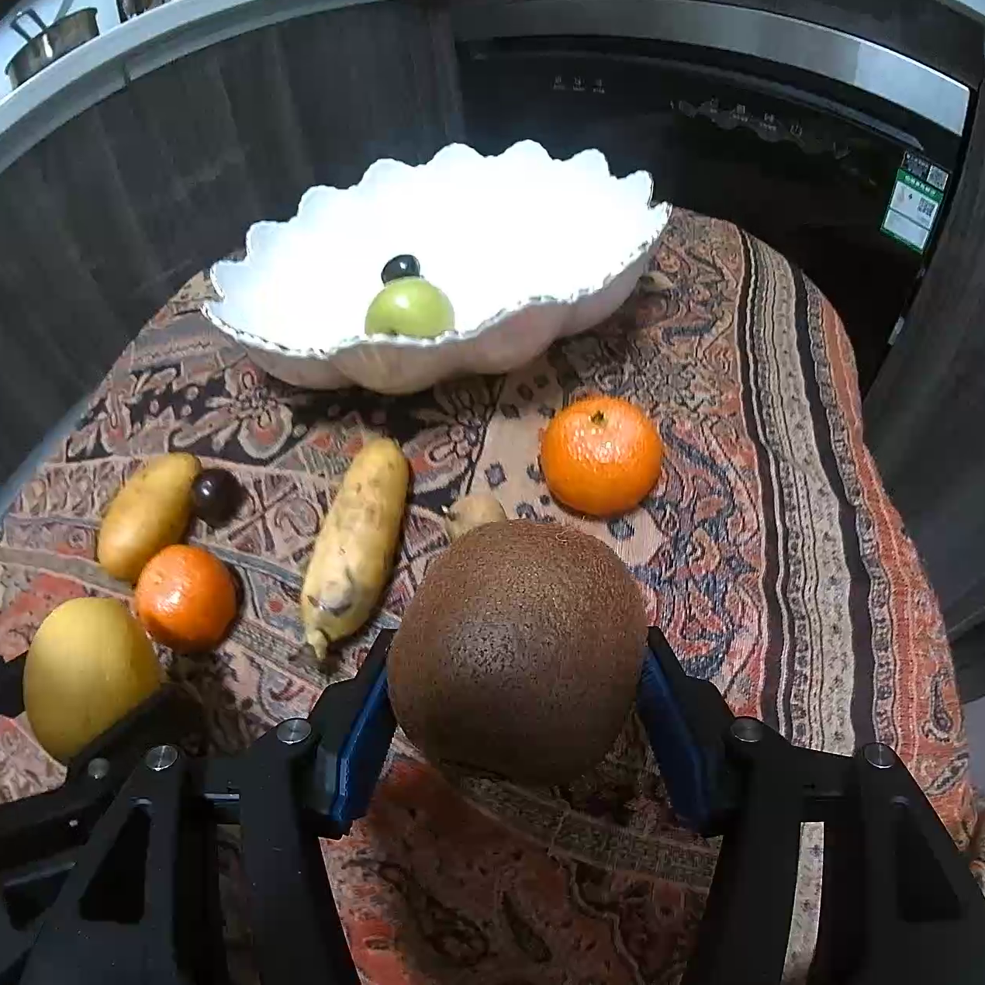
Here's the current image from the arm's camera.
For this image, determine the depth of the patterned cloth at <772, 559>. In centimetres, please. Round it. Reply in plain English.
The patterned cloth at <772, 559> sits 17 cm from the camera.

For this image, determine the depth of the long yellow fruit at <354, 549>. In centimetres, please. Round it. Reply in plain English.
The long yellow fruit at <354, 549> sits 17 cm from the camera.

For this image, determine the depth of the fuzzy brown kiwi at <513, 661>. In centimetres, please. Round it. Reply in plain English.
The fuzzy brown kiwi at <513, 661> sits 8 cm from the camera.

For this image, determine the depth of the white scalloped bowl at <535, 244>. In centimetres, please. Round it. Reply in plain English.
The white scalloped bowl at <535, 244> sits 30 cm from the camera.

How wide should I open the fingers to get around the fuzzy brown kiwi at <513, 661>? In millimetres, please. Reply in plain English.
The real-world width of the fuzzy brown kiwi at <513, 661> is close to 50 mm.

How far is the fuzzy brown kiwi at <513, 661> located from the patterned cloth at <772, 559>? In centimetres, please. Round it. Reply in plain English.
Taking depth into account, the fuzzy brown kiwi at <513, 661> and the patterned cloth at <772, 559> are 14 cm apart.

